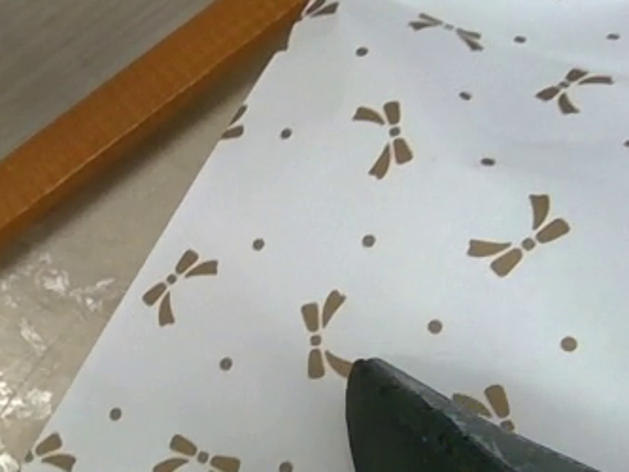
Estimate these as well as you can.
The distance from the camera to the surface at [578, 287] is 158 millimetres.
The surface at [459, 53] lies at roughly 193 millimetres from the camera.
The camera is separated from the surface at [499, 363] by 153 millimetres.
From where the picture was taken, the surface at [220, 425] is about 155 millimetres away.
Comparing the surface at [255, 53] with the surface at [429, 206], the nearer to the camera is the surface at [429, 206].
